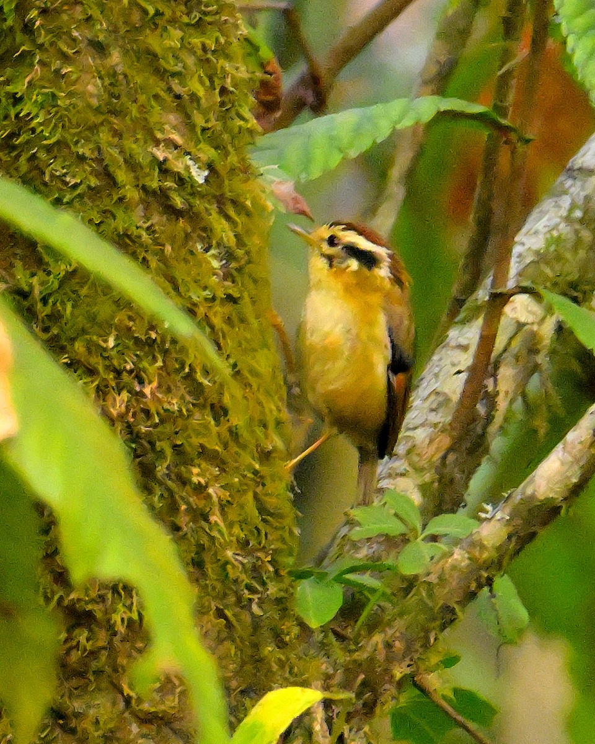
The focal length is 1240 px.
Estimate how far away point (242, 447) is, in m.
0.34
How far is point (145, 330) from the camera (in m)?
0.32
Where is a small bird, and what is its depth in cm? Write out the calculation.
Location: (357, 340)
Edge pixels: (346, 222), (370, 501)
Size in pixels = sqrt((370 - 346)**2 + (501 - 222)**2) = 280 px
Actual size ~ 10.3 cm
Distance = focal length * actual size / size in pixels = 1240 * 10.3 / 280 = 45.6 cm
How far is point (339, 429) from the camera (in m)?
0.47
